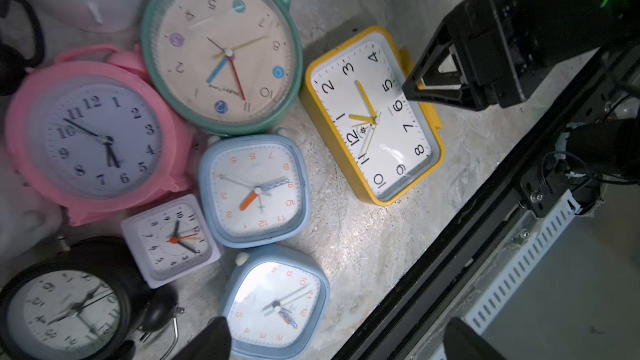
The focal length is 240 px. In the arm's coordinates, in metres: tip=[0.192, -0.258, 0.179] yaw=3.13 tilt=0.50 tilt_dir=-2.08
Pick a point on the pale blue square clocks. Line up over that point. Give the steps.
Pale blue square clocks: pixel (254, 188)
Spot straight below the gripper: (297, 232)
Offset right in the picture: about -0.042 m
Offset up in the picture: about 0.047 m
Picture right, in the arm's axes = (cos(yaw), sin(yaw)) = (cos(3.13), sin(3.13)) = (-1.000, 0.012)
Picture up, in the arm's axes = (-sin(yaw), cos(yaw)) = (-0.012, -1.000)
Move = offset right * picture right + offset up * picture up = -0.042 * (-1.000, 0.012) + 0.047 * (-0.012, -1.000) = (0.041, -0.048) m
New position = tip + move = (0.192, -0.258) + (0.041, -0.048) = (0.233, -0.306) m
Distance to move = sqrt(0.041^2 + (-0.048)^2) = 0.063 m
Lined up already (within 0.02 m)? 0.063 >= 0.02, so no
